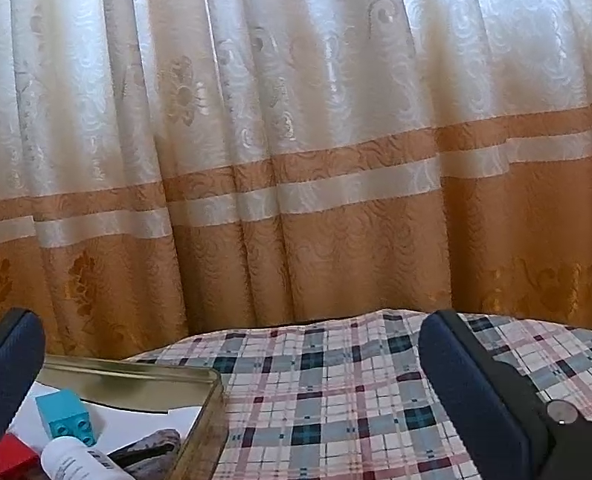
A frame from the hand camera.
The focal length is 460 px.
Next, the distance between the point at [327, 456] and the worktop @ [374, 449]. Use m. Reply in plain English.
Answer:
From the point at [327, 456] to the worktop @ [374, 449] it is 0.032 meters.
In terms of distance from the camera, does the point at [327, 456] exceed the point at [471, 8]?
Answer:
No.
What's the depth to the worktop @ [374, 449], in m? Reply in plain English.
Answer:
The depth of the worktop @ [374, 449] is 0.285 meters.
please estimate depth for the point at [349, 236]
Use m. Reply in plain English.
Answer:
From the lens, the point at [349, 236] is about 0.516 meters away.
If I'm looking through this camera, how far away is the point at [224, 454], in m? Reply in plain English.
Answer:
The estimated depth of the point at [224, 454] from the camera is 0.298 meters.
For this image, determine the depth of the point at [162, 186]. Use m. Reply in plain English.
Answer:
The point at [162, 186] has a depth from the camera of 0.529 meters.
